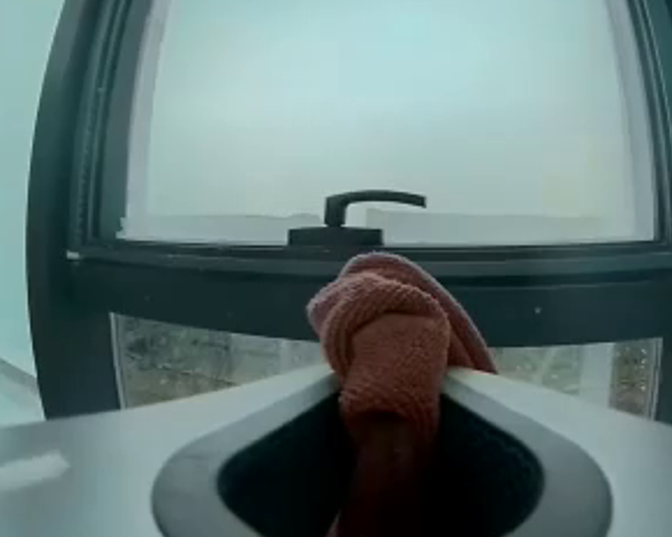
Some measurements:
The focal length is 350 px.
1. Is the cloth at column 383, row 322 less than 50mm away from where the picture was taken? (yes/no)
no
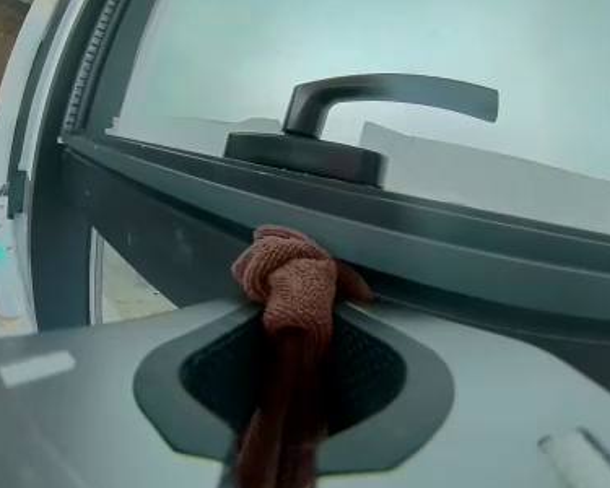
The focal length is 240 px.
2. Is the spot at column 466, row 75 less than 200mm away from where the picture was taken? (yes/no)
yes
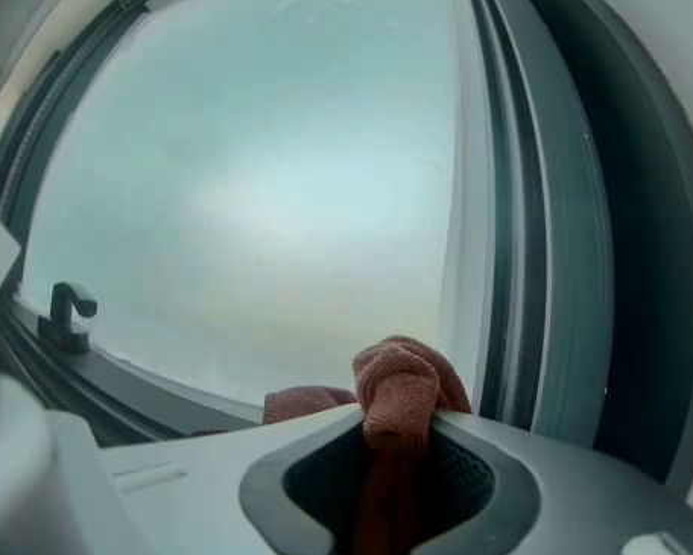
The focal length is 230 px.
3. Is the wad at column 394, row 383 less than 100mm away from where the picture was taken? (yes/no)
yes
